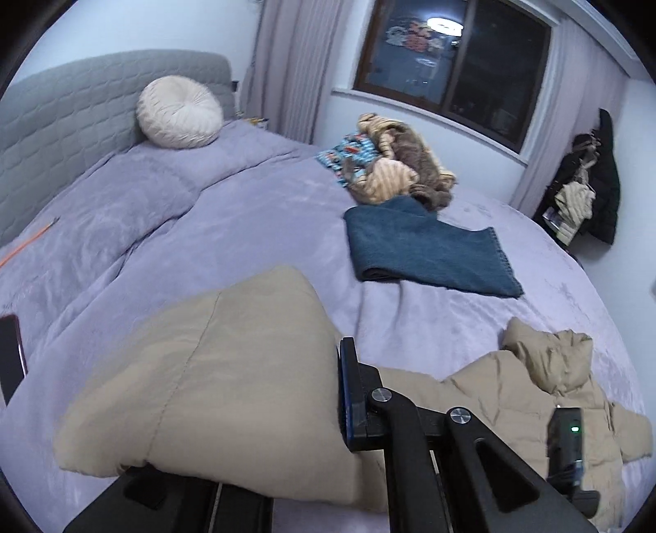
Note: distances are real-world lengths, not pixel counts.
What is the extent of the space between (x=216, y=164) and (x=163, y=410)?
83.9cm

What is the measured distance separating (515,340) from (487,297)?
0.473 feet

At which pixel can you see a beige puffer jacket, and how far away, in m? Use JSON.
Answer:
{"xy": [513, 390], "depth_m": 0.267}

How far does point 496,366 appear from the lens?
290 millimetres

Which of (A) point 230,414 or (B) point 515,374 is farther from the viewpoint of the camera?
(B) point 515,374

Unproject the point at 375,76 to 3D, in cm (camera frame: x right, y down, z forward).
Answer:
(35.0, -152.8, 142.9)

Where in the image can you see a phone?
[10, 357]

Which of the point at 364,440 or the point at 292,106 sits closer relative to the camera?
the point at 364,440

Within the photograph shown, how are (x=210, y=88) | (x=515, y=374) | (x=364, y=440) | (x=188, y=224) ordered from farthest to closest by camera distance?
(x=210, y=88) > (x=188, y=224) > (x=515, y=374) > (x=364, y=440)

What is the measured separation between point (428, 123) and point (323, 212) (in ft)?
4.806

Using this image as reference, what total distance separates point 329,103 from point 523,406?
194.7 cm

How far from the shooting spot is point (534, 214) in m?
1.378

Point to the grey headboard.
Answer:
(62, 123)

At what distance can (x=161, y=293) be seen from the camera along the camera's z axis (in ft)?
0.929

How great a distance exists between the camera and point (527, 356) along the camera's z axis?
11.75 inches

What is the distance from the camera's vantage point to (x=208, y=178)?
0.676 meters

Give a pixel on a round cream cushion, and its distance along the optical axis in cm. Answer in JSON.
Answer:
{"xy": [181, 113], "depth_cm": 61.7}

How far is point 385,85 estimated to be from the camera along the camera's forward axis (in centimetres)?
145.0

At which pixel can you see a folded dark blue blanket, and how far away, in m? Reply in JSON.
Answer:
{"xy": [427, 254], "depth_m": 0.480}

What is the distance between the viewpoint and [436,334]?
0.349 metres

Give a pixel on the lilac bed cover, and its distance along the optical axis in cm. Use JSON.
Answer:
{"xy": [246, 213], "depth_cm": 45.4}

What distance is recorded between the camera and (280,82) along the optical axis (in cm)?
139.6

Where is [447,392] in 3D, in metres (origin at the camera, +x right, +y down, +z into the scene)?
(0.142, 0.135, 0.259)
